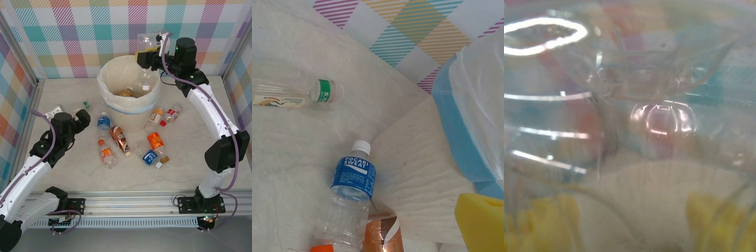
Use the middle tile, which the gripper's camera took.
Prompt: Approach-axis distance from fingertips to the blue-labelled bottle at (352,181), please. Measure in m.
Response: 0.156 m

